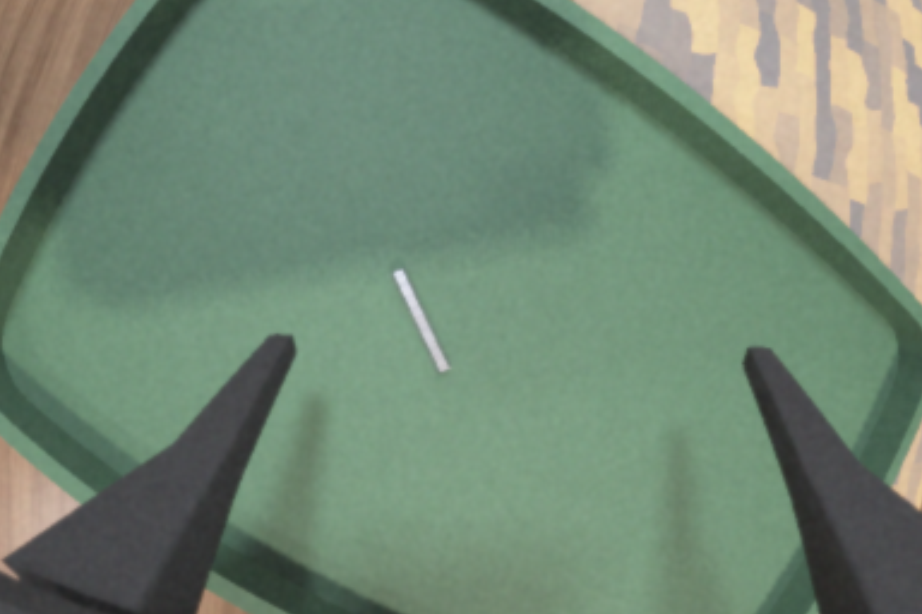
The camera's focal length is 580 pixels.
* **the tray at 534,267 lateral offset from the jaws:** 0.4 cm to the right
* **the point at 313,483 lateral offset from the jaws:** 6.1 cm to the left
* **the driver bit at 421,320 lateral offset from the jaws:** 2.8 cm to the left
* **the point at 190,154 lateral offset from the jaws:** 9.9 cm to the left
